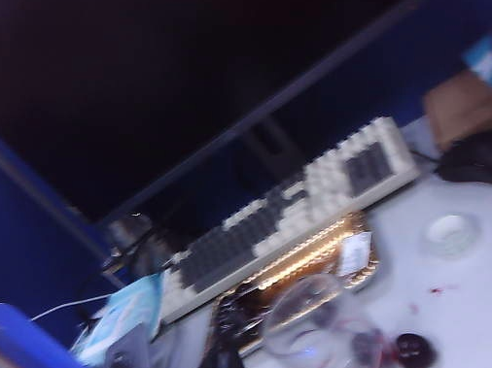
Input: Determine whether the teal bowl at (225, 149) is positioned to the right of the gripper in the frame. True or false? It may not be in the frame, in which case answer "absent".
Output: absent
